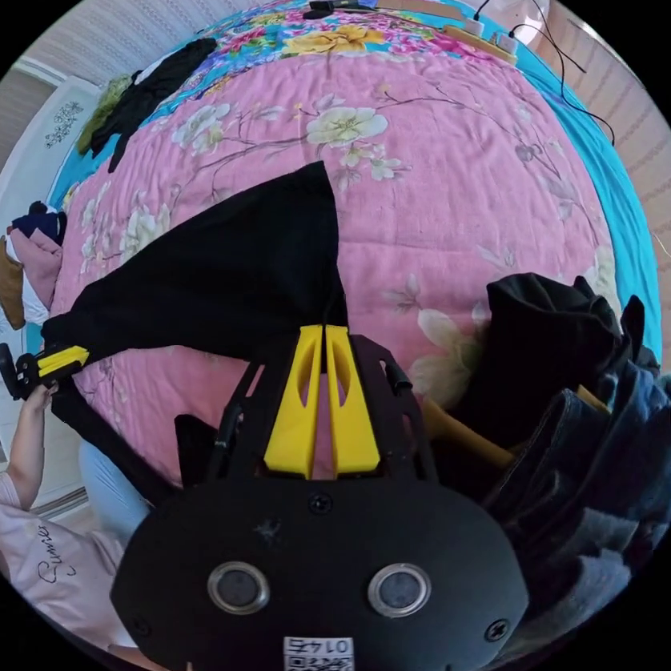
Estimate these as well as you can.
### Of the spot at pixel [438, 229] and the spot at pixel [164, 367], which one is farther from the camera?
The spot at pixel [164, 367]

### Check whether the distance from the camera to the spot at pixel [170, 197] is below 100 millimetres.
No

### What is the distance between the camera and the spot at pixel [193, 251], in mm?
232 millimetres

